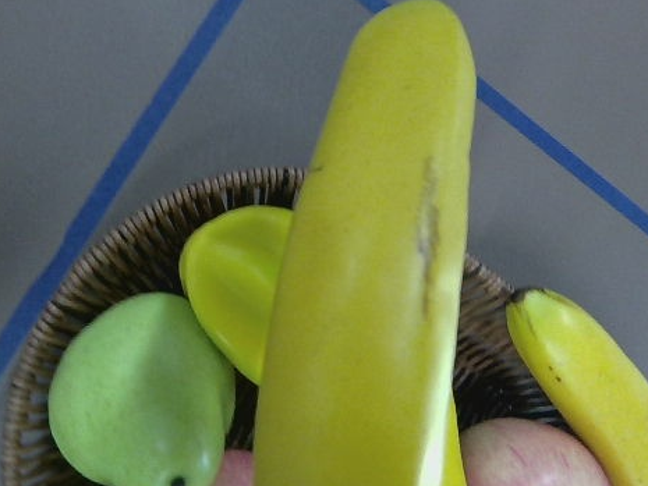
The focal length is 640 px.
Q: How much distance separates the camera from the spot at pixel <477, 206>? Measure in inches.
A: The distance between the lens and the spot at pixel <477, 206> is 14.1 in.
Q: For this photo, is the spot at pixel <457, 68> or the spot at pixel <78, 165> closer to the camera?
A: Of the spot at pixel <78, 165> and the spot at pixel <457, 68>, the one nearer the lens is the spot at pixel <457, 68>.
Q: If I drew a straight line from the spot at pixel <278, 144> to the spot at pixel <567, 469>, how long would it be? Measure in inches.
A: The estimated distance from the spot at pixel <567, 469> to the spot at pixel <278, 144> is 7.8 in.
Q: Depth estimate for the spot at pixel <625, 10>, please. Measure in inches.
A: The camera's distance to the spot at pixel <625, 10> comes out to 15.1 in.
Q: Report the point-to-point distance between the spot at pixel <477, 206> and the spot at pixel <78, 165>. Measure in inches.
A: The straight-line distance between the spot at pixel <477, 206> and the spot at pixel <78, 165> is 8.2 in.
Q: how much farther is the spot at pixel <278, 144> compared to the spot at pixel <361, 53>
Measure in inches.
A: The camera's distance to the spot at pixel <278, 144> is greater than its distance to the spot at pixel <361, 53> by 6.4 in.
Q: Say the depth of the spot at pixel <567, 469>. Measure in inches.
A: The distance from the camera to the spot at pixel <567, 469> is 11.2 in.
